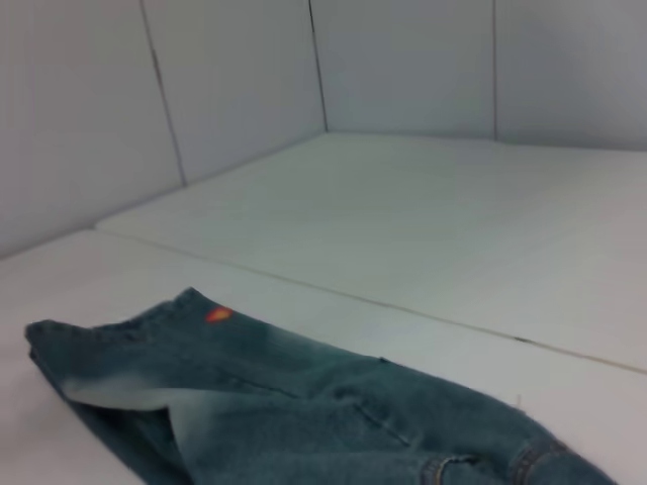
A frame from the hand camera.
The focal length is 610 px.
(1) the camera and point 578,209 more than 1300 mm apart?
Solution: no
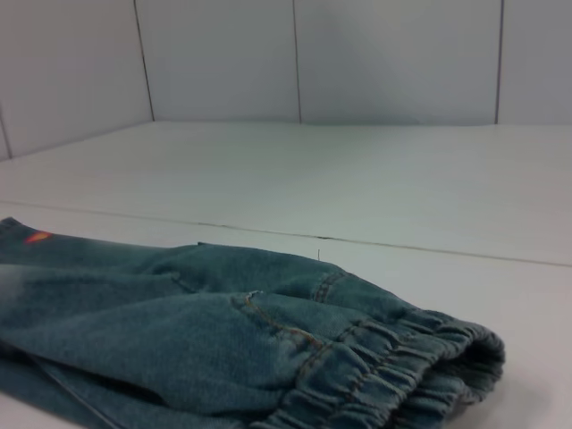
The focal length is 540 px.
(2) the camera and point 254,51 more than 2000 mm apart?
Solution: no
